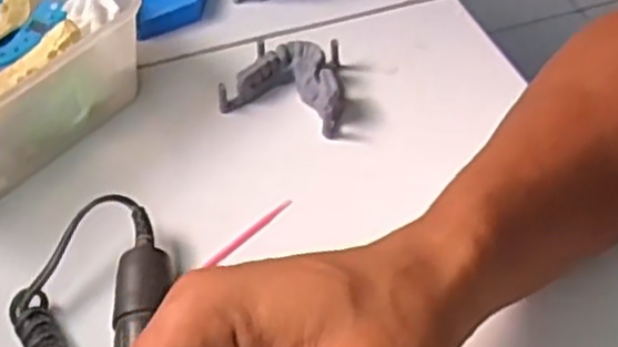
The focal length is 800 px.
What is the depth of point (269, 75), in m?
0.462
